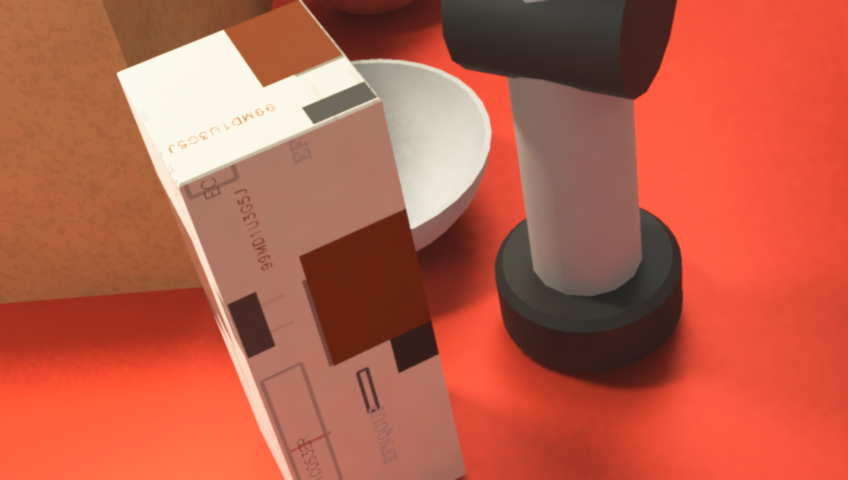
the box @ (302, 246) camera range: 0.427 m
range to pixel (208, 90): 0.422 m
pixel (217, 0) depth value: 0.703 m
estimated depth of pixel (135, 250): 0.637 m
